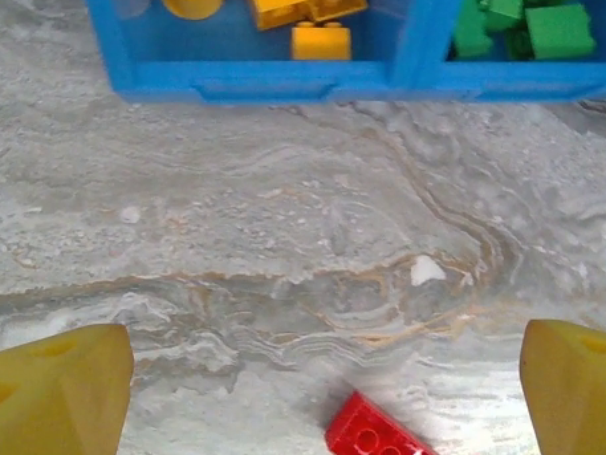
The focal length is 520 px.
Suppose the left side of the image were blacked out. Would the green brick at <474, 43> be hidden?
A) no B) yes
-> A
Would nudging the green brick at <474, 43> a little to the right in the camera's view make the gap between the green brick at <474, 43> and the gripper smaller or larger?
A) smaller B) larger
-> B
